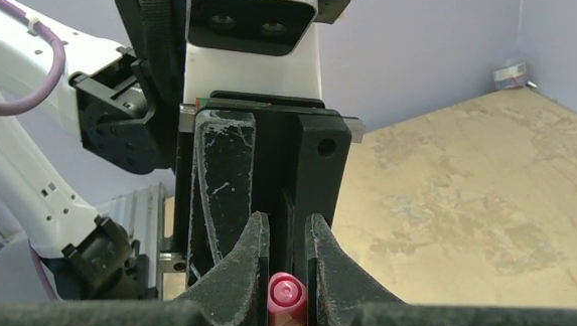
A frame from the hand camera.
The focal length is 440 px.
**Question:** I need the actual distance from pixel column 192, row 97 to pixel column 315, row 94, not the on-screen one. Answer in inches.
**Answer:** 2.0

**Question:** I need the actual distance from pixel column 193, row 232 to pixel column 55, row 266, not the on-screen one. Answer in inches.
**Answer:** 14.8

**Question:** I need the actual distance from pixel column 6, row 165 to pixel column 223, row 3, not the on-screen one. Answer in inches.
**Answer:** 15.0

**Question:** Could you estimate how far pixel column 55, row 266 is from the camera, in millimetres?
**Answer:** 475

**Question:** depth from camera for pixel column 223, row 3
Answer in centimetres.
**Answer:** 14.0

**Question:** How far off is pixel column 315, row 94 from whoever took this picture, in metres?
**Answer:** 0.186

